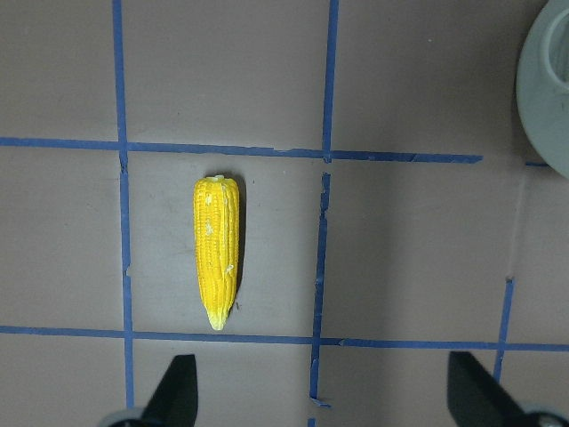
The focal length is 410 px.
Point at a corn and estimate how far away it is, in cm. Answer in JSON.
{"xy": [216, 193], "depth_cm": 44.4}
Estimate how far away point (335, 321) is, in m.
0.52
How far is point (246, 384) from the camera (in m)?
0.54
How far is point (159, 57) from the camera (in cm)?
45.8
